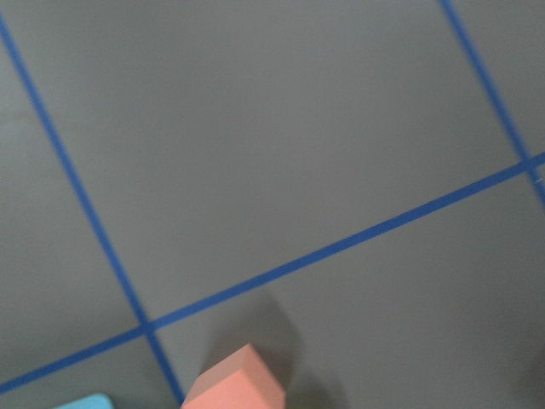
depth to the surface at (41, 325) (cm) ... 36.7
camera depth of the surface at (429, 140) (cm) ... 33.4
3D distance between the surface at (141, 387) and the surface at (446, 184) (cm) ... 32.8
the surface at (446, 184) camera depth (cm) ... 33.6
